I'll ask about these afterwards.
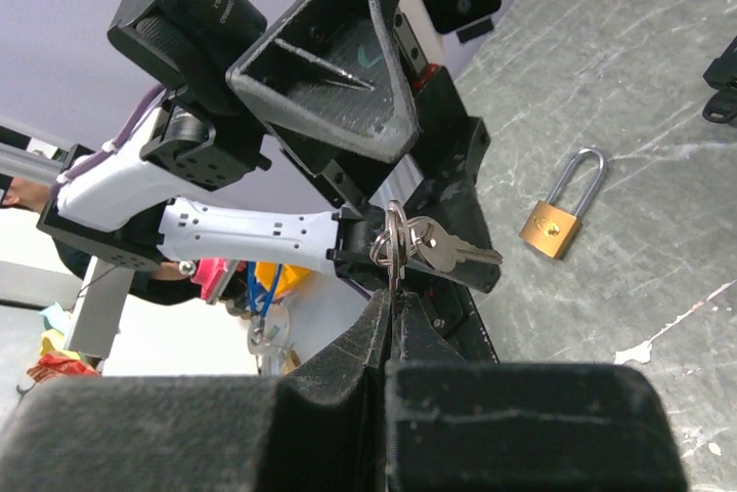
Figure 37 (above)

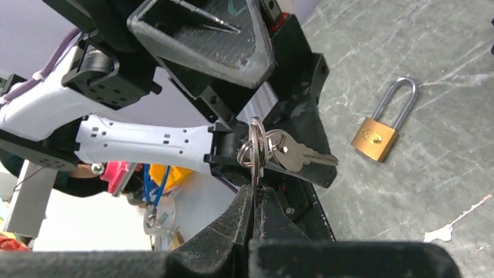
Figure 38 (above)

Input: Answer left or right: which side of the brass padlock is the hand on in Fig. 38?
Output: Left.
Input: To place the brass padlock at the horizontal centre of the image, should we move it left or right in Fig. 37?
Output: Left.
